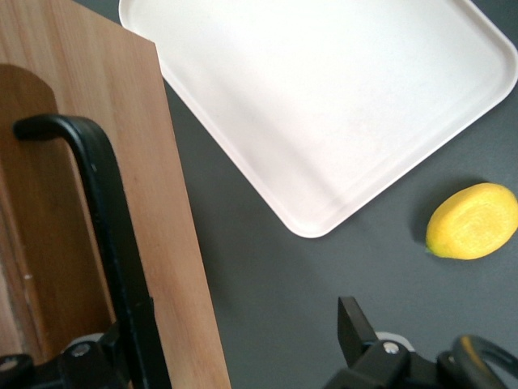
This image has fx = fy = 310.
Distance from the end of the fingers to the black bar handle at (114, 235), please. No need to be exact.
3 in

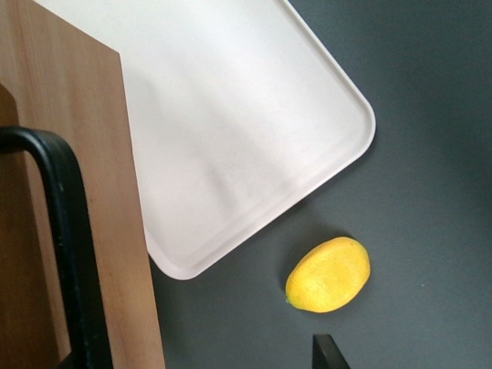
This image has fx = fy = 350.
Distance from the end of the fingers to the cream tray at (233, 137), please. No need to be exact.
10 in

